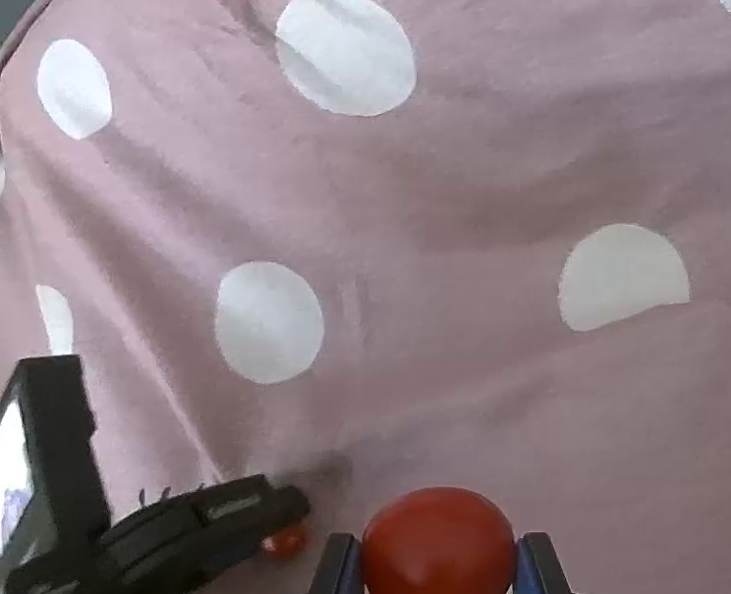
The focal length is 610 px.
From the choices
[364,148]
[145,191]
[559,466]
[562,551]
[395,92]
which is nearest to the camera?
[562,551]

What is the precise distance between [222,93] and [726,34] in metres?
0.250

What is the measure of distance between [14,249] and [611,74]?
0.440 metres

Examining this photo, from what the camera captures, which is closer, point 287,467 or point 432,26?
point 432,26

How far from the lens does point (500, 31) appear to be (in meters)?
0.249

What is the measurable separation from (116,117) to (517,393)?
0.284 metres

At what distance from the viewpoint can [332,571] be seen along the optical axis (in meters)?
0.099

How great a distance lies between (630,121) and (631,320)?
9.4 centimetres

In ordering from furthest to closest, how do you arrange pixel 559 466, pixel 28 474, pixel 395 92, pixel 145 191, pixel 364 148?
pixel 145 191, pixel 364 148, pixel 395 92, pixel 559 466, pixel 28 474

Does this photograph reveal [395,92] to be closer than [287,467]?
Yes

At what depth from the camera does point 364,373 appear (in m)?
0.329

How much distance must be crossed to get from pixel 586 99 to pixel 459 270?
0.115 metres

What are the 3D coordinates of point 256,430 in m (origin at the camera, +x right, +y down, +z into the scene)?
(-0.061, 0.073, 0.329)

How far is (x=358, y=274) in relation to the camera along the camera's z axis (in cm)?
34.0

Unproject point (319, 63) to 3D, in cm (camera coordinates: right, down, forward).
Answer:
(-2.4, -11.5, 28.2)

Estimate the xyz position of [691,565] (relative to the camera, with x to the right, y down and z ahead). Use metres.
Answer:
(0.116, 0.093, 0.178)

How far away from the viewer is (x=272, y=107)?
0.999 feet

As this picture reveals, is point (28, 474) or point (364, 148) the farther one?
point (364, 148)

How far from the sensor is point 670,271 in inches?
11.01

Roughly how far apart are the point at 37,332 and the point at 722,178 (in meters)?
0.466

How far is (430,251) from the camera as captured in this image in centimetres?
32.5

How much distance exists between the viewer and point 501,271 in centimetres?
31.8

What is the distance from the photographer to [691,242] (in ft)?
0.899
